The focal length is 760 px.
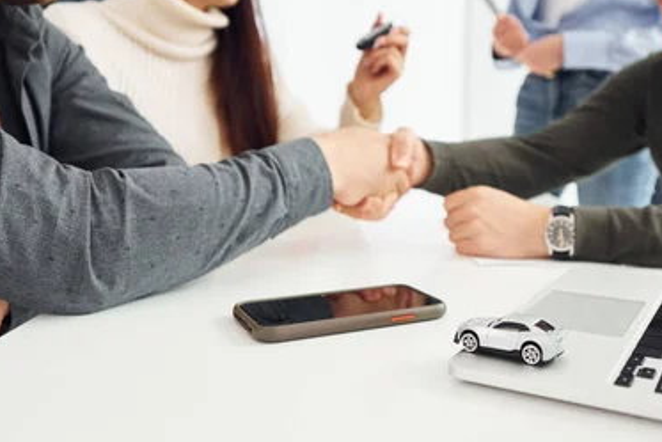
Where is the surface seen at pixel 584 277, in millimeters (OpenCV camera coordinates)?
(280, 63, 830)

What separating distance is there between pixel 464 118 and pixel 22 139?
308 centimetres

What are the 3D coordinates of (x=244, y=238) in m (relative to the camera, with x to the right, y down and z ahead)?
(-0.09, 0.02, 0.80)

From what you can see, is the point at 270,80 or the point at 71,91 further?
the point at 270,80

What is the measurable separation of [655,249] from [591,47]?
0.91 m

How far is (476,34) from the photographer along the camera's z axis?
3.78 metres

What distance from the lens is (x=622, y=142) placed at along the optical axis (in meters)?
1.36

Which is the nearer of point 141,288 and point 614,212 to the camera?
point 141,288

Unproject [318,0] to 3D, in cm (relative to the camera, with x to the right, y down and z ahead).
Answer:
(-6, -110, 381)

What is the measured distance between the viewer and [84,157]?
3.51 ft

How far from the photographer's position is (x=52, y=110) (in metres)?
1.09

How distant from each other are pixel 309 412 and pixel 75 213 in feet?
1.02

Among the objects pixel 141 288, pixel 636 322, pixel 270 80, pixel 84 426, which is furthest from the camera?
pixel 270 80

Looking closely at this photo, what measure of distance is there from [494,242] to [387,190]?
0.26 metres

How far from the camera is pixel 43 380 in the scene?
22.3 inches

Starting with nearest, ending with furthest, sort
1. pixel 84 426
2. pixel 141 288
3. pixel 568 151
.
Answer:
pixel 84 426 → pixel 141 288 → pixel 568 151

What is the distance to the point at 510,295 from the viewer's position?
2.57 feet

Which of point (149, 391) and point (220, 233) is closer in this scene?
point (149, 391)

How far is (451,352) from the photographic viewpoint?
60 cm

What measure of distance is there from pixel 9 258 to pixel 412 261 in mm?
468

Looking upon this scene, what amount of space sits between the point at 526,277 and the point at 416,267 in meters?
0.13

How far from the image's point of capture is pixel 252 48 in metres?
1.77

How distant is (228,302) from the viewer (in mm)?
770
